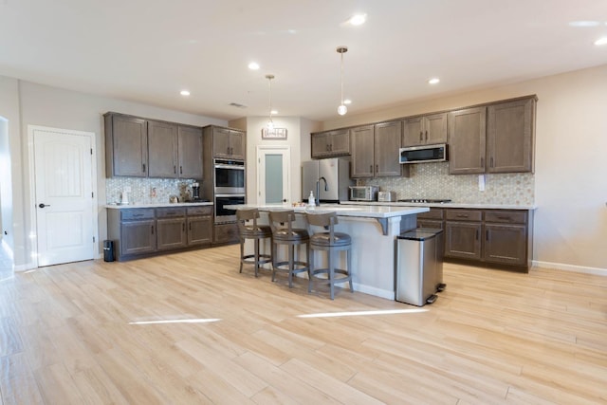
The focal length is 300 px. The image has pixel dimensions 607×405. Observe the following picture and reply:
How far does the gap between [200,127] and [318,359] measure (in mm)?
5461

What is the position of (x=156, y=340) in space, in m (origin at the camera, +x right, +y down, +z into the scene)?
(-1.17, 1.09, 2.40)

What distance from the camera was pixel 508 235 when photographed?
4230mm

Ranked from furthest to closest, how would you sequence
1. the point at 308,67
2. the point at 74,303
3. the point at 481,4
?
the point at 308,67 → the point at 74,303 → the point at 481,4

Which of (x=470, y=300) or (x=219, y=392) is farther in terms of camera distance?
(x=470, y=300)

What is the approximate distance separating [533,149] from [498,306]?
2.62 m

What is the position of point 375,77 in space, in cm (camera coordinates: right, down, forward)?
(105, -183, 441)

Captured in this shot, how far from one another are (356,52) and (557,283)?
3756mm

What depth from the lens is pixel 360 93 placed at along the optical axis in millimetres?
5145

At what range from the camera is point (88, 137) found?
5.12 m

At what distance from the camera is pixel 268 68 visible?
4.09 metres

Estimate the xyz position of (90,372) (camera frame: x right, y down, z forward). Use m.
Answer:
(-1.39, 1.11, 1.97)

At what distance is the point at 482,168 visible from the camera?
4.68 m

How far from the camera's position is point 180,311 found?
297 cm

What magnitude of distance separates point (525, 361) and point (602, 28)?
3425 millimetres

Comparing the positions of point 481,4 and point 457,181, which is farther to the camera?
point 457,181

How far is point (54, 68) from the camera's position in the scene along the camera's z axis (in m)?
4.02

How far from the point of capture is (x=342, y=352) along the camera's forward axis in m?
2.19

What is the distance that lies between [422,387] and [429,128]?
4.40m

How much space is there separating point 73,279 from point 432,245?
4.58m

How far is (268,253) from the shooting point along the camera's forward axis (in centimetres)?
457

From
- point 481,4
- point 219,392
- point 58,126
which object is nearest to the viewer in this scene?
point 219,392

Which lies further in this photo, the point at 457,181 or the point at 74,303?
the point at 457,181
